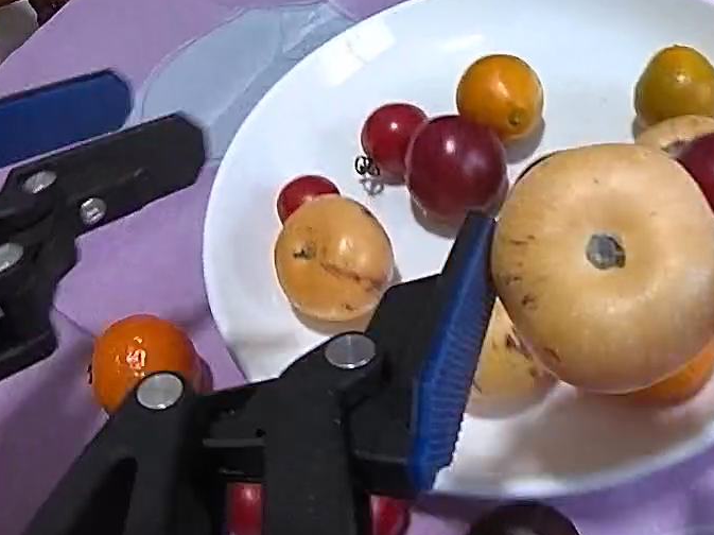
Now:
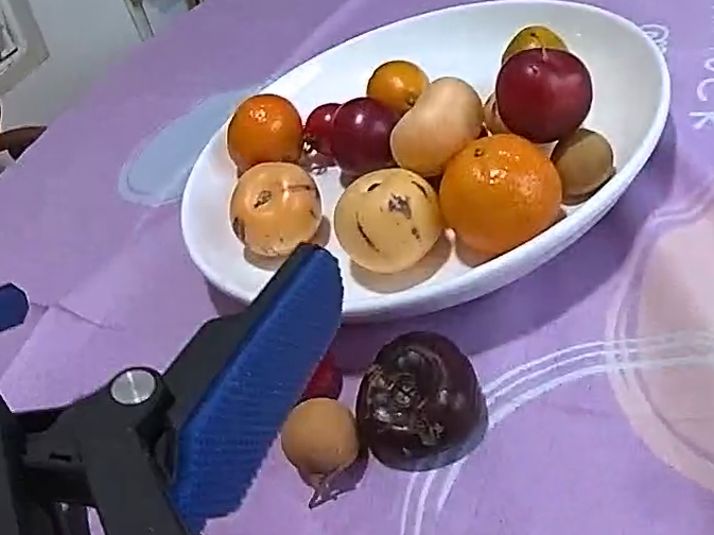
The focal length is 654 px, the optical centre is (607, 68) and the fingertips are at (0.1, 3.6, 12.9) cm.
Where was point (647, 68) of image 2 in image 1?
out of view
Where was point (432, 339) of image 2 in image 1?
[546, 519]
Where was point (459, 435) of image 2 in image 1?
out of view
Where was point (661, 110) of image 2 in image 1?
out of view
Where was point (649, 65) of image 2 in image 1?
out of view
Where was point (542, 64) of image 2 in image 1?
out of view
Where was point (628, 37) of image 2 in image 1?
out of view
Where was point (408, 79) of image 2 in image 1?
[516, 85]
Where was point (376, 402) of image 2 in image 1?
out of view
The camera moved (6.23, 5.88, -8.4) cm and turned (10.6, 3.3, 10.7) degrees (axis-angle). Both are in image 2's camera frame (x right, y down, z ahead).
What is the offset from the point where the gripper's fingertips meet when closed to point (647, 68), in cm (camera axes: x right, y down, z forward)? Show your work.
In image 1: out of view, so can't triangulate
Estimated depth: about 32.0 cm
Right of the camera = (x - centre x) * depth / focal length = (647 - 607) * 32.0 / 654 = 2.0 cm
Down from the camera = (y - centre y) * depth / focal length = (68 - 68) * 32.0 / 654 = 0.0 cm
Offset = (right, down, depth) - fingertips = (2.0, 0.0, 32.0) - (0.1, 3.6, 12.9) = (1.9, -3.6, 19.1) cm
Between the fingers? no
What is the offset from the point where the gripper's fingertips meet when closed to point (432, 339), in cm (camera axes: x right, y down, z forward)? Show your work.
In image 1: (546, 519)
Lens distortion: too large to triangulate
Estimated depth: about 20.6 cm
Right of the camera: about -6.1 cm
Down from the camera: about 9.4 cm
Offset = (right, down, depth) - fingertips = (-6.1, 9.4, 20.6) - (0.1, 3.6, 12.9) = (-6.2, 5.8, 7.7) cm
Between the fingers? no
